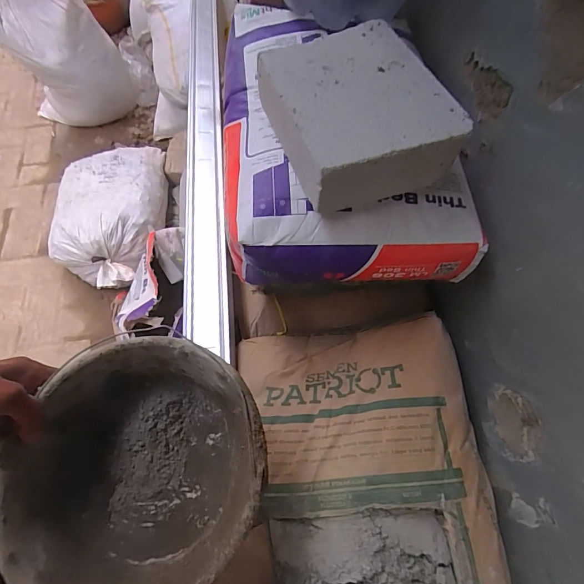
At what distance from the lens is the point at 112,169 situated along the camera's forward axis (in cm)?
117.7

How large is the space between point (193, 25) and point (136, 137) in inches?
18.15

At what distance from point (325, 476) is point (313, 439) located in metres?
0.048

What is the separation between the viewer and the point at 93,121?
59.24 inches

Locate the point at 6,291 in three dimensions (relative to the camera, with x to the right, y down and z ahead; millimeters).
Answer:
(-885, -3, 1155)

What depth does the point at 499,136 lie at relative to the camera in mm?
511

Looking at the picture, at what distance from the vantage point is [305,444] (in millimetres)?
511

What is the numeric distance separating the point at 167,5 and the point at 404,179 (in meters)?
1.260

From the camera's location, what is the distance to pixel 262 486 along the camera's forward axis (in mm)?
372

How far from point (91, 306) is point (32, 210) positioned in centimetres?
43.8

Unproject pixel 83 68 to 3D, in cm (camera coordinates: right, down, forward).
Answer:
(-67.5, -72.6, 120.5)

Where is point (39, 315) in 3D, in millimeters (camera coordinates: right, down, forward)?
(-771, 70, 1134)

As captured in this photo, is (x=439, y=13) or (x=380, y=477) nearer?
(x=380, y=477)

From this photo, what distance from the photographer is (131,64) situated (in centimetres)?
135.1

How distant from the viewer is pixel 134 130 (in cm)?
148.0

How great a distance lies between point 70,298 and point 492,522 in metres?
1.188

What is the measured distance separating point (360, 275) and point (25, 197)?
131.9 centimetres

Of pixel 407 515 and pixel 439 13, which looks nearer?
pixel 407 515

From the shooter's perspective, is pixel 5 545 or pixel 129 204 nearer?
pixel 5 545

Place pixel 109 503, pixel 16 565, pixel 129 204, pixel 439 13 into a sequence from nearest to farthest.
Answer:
pixel 16 565 → pixel 109 503 → pixel 439 13 → pixel 129 204

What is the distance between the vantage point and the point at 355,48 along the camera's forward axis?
0.484 m

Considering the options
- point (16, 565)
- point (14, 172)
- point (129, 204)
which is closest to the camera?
point (16, 565)

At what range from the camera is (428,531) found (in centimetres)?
44.6
